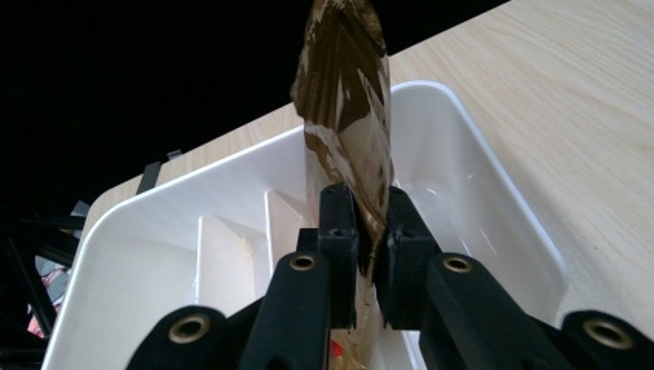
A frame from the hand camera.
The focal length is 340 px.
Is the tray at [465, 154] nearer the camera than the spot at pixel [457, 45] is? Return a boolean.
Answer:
true
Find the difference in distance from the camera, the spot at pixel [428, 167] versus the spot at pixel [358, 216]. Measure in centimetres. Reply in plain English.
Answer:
Roughly 15 cm farther from the camera.
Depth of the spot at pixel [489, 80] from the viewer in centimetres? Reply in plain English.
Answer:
Maybe 29 cm.
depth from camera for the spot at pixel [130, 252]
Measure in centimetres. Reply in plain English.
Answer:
The depth is 23 cm.
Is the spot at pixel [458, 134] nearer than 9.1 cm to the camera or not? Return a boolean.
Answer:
false
